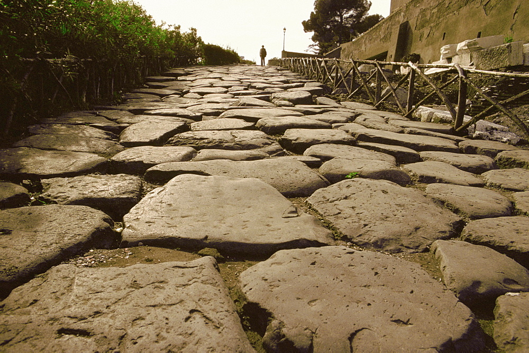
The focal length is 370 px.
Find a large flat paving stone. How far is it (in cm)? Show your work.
Position in the image: (221, 217)
Edges: (125, 215), (329, 231)
Size in pixels = √((329 - 125)² + (231 - 215)²) = 205 px
Physical size ≈ 69.0 cm
Depth = focal length × physical size / size in pixels = 370 × 69.0 / 205 = 124.5 cm
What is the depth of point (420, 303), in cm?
92.9
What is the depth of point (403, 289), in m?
0.970
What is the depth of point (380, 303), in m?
0.918
